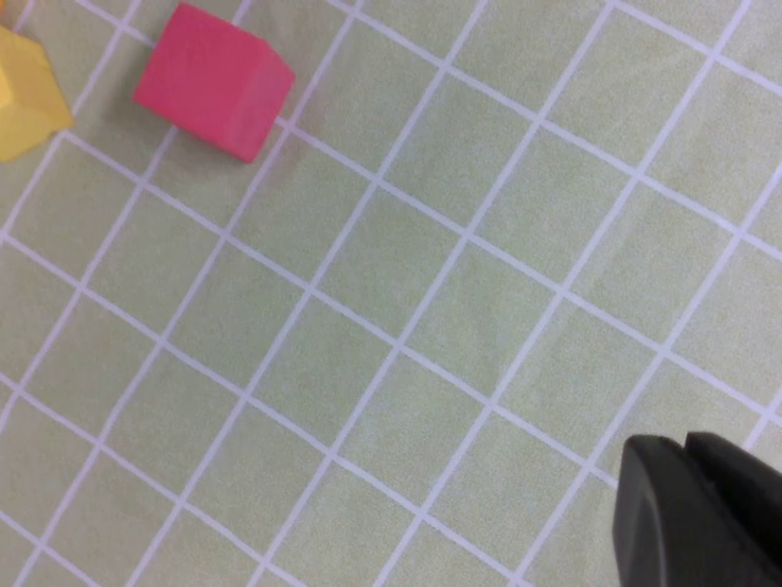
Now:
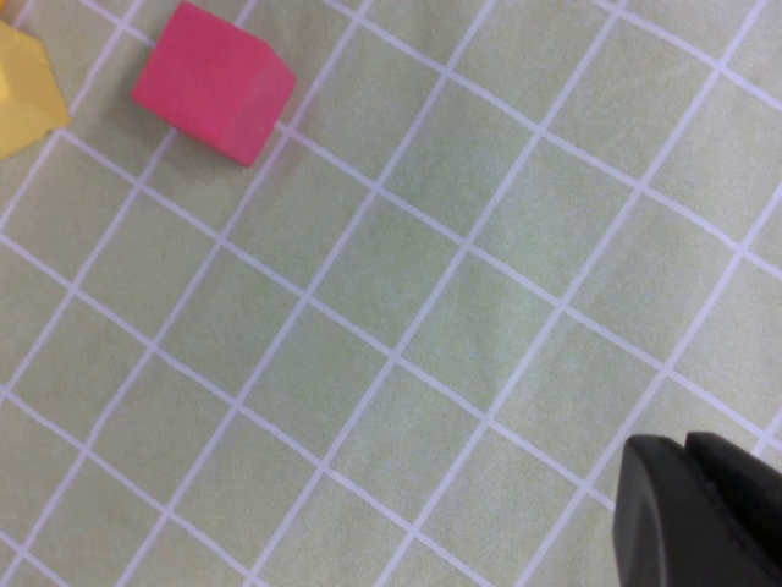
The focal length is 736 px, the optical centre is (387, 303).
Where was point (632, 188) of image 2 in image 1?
[629, 176]
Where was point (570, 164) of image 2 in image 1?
[566, 152]
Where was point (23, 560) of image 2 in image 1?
[42, 553]
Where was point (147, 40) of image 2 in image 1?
[147, 41]
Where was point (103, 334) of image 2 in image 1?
[112, 331]
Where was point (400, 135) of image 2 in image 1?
[398, 127]
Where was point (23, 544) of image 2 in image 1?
[41, 538]
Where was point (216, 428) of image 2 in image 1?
[227, 420]
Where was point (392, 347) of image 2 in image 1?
[396, 336]
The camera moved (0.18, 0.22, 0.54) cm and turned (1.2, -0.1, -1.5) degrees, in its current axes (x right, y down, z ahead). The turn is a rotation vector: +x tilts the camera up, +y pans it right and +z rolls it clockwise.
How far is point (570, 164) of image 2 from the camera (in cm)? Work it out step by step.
Match in image 1: (566, 152)
Lens distortion: small
Corrected for the turn = (566, 152) rotated by (-1.2, 0.1, 1.5) degrees = (570, 173)
Parallax in y = 173 - 164 = 9 px, too small to triangulate
Depth ≈ 25.5 cm
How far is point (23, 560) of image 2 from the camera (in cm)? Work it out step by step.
Match in image 1: (42, 553)
Lens distortion: small
Corrected for the turn = (42, 553) rotated by (-1.2, 0.1, 1.5) degrees = (34, 561)
Parallax in x = 34 - 23 = 11 px
Pixels from centre = 34 - 387 = -353 px
Depth = (focal length × move right - pixels from centre × move ahead) / parallax = (736 × 0.18 - (-353) × 0.54) / 11 = (132.48 - (-190.62)) / 11 = 323.1 / 11 = 29.4 cm
